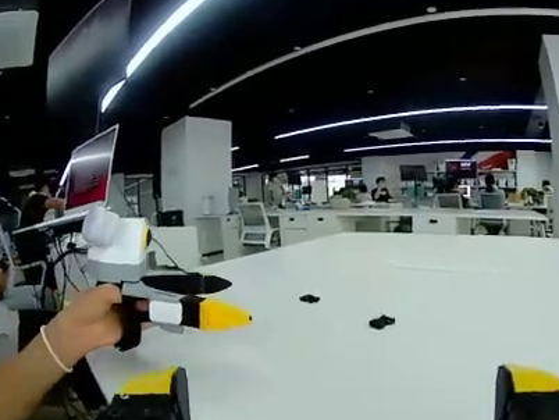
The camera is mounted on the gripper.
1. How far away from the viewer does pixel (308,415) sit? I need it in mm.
182 mm
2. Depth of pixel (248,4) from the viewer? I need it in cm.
239.9 cm
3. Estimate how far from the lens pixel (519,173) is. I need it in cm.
389.3 cm
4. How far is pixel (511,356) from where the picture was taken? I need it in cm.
19.1 cm
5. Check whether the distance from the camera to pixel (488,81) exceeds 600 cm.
no
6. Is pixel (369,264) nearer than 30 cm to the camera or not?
no
